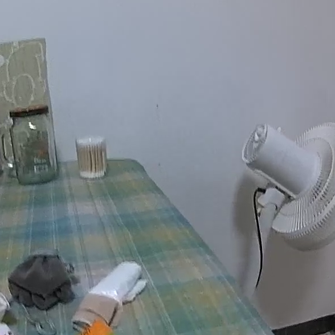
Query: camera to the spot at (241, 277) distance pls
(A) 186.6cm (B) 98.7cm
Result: (B)
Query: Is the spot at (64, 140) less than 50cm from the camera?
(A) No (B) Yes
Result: (A)
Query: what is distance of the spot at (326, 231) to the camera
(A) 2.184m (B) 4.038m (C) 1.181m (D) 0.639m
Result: (D)
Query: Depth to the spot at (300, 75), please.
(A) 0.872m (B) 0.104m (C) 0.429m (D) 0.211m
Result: (A)
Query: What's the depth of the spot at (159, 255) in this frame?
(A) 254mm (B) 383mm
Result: (B)
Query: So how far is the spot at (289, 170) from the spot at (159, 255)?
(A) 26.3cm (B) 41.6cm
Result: (B)
